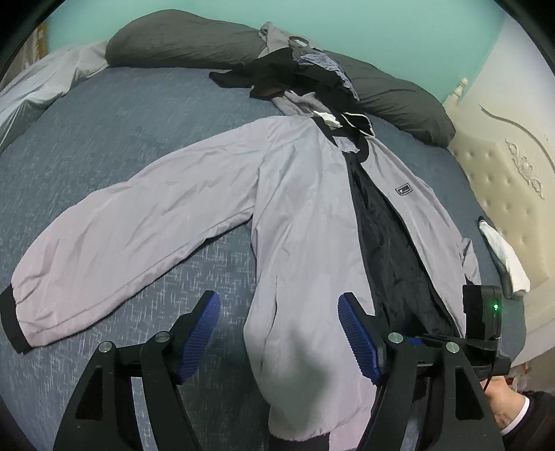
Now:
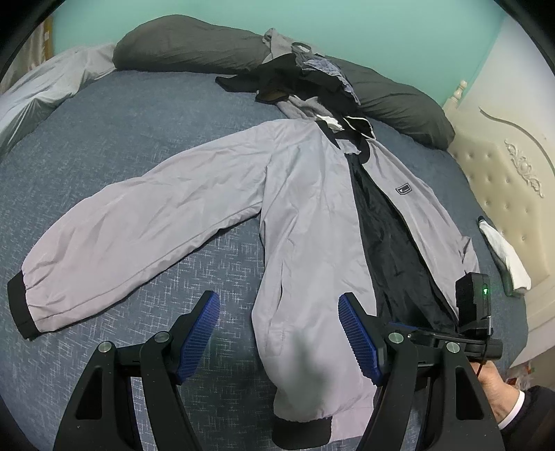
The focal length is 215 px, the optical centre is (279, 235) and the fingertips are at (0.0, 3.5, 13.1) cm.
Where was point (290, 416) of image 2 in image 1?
[288, 435]
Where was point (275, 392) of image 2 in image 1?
[269, 410]
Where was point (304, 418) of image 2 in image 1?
[302, 437]
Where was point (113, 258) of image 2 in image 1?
[98, 271]
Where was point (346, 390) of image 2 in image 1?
[345, 404]
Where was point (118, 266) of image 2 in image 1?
[103, 280]
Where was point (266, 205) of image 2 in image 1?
[258, 211]
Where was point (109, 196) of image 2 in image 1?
[94, 203]
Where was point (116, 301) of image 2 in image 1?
[103, 317]
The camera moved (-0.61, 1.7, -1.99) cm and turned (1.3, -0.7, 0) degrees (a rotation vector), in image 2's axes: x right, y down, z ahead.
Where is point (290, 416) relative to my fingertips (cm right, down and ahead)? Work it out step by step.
Match in image 1: (288, 435)
Lens distortion: too large to triangulate
Depth by eye ≈ 16.5 cm
Right of the camera ≈ 1.2 cm
Down from the camera ≈ 19.1 cm
Offset = (right, down, depth) - fingertips = (1.2, 19.1, 16.5) - (0.0, 3.5, 13.1) = (1.2, 15.6, 3.4) cm
Is that point where the fingertips would close? no
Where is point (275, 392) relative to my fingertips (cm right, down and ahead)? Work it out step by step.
Match in image 1: (269, 410)
Lens distortion: too large to triangulate
Depth by eye ≈ 19.0 cm
Right of the camera ≈ -0.4 cm
Down from the camera ≈ 17.4 cm
Offset = (right, down, depth) - fingertips = (-0.4, 17.4, 19.0) - (0.0, 3.5, 13.1) = (-0.4, 13.9, 5.9) cm
Is that point where the fingertips would close? no
